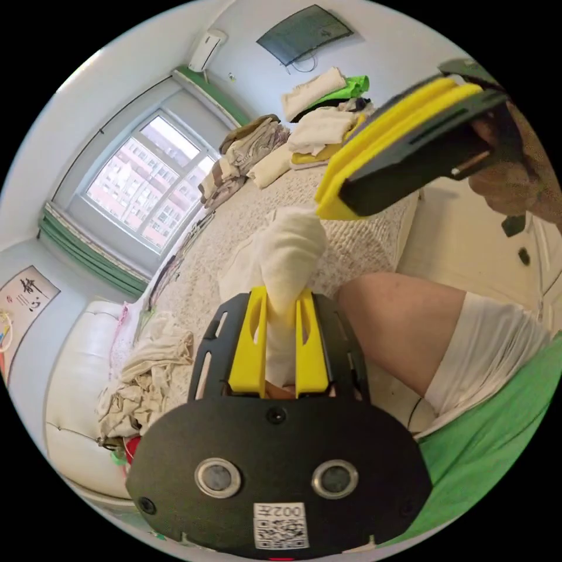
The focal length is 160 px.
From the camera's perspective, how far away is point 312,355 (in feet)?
0.24

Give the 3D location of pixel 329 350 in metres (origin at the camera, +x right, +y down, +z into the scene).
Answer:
(0.022, 0.031, 0.074)

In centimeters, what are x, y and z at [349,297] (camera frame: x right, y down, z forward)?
(10.4, 1.8, 25.0)

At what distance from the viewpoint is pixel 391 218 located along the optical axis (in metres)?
0.32

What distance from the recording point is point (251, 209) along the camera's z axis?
59.3 cm

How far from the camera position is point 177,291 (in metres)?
0.71

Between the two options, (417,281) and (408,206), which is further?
(408,206)

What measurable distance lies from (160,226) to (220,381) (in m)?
2.89

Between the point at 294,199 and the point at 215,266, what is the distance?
1.110 feet

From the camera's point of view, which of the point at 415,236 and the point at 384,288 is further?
the point at 415,236

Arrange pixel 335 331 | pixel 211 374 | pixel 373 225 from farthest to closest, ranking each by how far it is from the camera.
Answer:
pixel 373 225
pixel 335 331
pixel 211 374

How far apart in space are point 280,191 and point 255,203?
0.437 ft

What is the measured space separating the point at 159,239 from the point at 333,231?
2793 mm

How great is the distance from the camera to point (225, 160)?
0.85m

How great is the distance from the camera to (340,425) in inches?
1.63

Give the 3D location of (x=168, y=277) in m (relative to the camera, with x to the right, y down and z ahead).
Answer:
(-0.800, -0.058, 0.978)

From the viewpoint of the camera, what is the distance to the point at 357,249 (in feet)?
0.97

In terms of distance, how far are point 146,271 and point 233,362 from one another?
2.67m

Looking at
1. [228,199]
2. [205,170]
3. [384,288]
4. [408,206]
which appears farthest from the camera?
[205,170]

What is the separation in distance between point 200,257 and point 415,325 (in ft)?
2.59

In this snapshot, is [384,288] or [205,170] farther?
[205,170]

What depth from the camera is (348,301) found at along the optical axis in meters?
0.25

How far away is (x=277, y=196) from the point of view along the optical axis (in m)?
0.50
